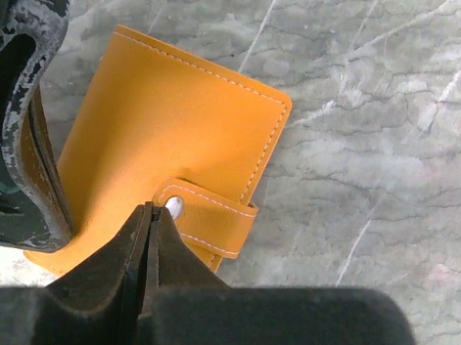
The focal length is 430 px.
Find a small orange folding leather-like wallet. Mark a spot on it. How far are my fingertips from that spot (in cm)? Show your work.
Where the fingertips would meet: pixel (150, 213), depth ~ 14.9 cm
Small orange folding leather-like wallet: pixel (175, 133), depth ~ 15.9 cm
Ahead = object depth - fingertip depth = 15.9 - 14.9 = 1.0 cm
Right of the fingertips ~ 0.9 cm
Down from the fingertips ~ -2.9 cm
Distance = sqrt(ahead**2 + right**2 + down**2) = sqrt(1.0**2 + 0.9**2 + (-2.9)**2) = 3.2 cm
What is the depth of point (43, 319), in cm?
3.5
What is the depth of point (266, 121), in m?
0.154
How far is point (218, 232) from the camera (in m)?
0.159
